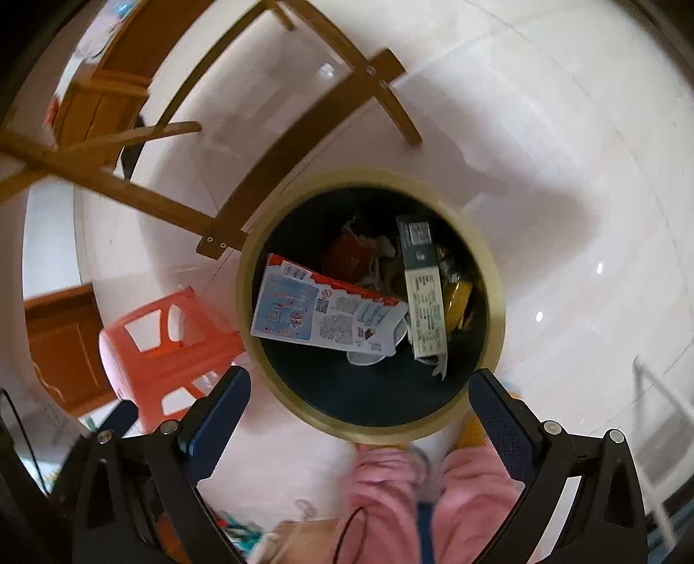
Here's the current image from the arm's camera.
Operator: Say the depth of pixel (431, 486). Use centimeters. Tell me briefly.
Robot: From the lens, pixel (431, 486) is about 44.6 cm away.
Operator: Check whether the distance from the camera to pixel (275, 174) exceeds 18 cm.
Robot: yes
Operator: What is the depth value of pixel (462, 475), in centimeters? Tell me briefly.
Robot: The range from the camera to pixel (462, 475) is 33.2 cm.
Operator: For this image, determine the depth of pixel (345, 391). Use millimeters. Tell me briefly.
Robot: Pixel (345, 391) has a depth from the camera of 301 mm.
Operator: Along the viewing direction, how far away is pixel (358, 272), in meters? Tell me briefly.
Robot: The distance from the camera to pixel (358, 272) is 0.305 m.
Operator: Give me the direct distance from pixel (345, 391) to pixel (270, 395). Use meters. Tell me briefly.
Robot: The direct distance between pixel (345, 391) and pixel (270, 395) works out to 0.377 m.
